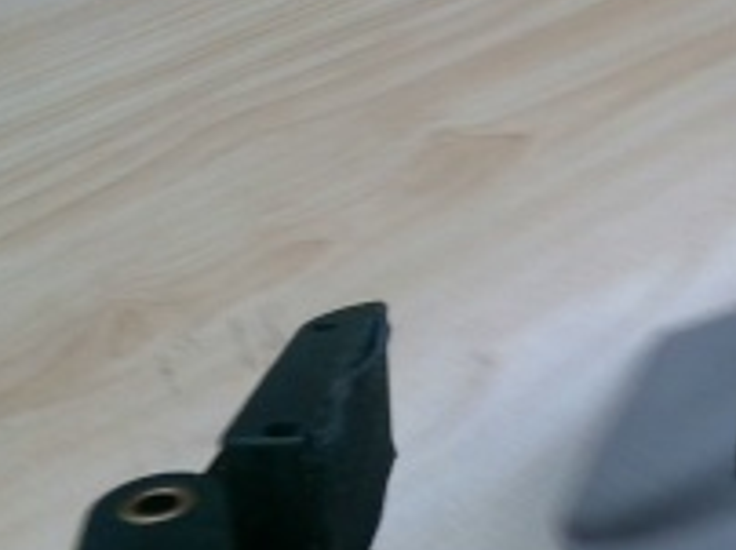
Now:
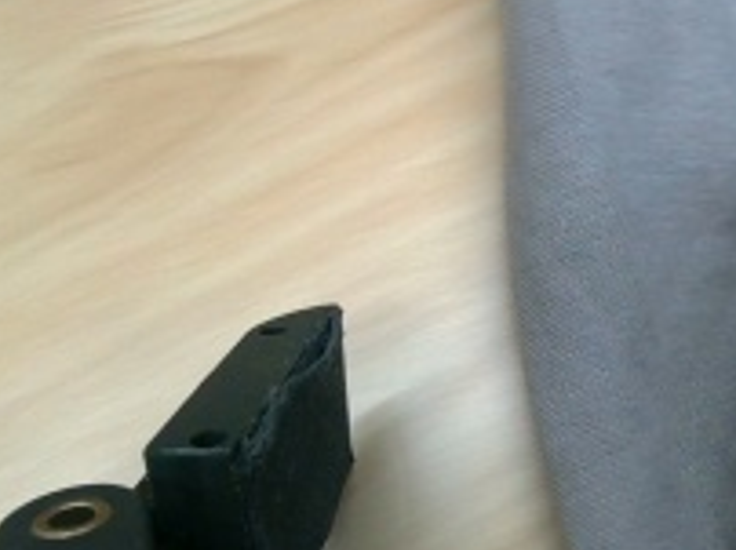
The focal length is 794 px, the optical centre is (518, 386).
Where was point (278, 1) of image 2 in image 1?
[517, 103]
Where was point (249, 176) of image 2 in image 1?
[514, 199]
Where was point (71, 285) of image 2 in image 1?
[423, 257]
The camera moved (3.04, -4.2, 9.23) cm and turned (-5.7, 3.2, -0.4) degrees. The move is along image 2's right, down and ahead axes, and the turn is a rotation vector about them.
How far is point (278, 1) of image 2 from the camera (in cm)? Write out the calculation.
In image 1: (517, 103)
Lens distortion: small
Corrected for the turn = (517, 103) rotated by (5.7, -3.2, 0.4) degrees = (474, 10)
Disparity in x = 474 - 278 = 196 px
Pixels from centre = 474 - 518 = -44 px
Depth = (focal length · move right - pixels from centre · move ahead) / disparity = (794 · 3.04 - (-44) · 9.23) / 196 = (2413.76 - (-406.12)) / 196 = 2819.88 / 196 = 14.4 cm
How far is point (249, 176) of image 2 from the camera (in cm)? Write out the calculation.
In image 1: (514, 199)
Lens distortion: small
Corrected for the turn = (514, 199) rotated by (5.7, -3.2, 0.4) degrees = (470, 113)
Disparity in x = 470 - 249 = 221 px
Pixels from centre = 470 - 518 = -48 px
Depth = (focal length · move right - pixels from centre · move ahead) / disparity = (794 · 3.04 - (-48) · 9.23) / 221 = (2413.76 - (-443.04)) / 221 = 2856.8 / 221 = 12.9 cm
